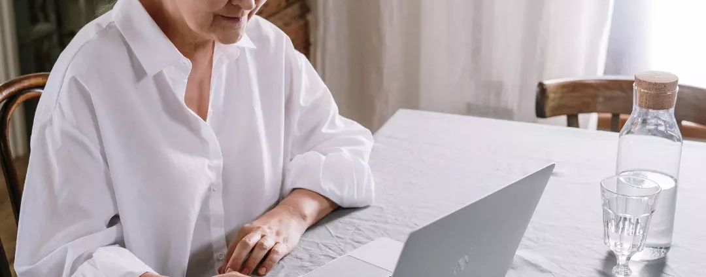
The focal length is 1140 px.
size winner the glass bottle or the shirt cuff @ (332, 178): glass bottle
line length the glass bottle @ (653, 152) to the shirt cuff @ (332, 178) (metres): 0.51
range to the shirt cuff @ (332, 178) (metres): 1.86
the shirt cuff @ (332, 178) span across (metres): 0.08
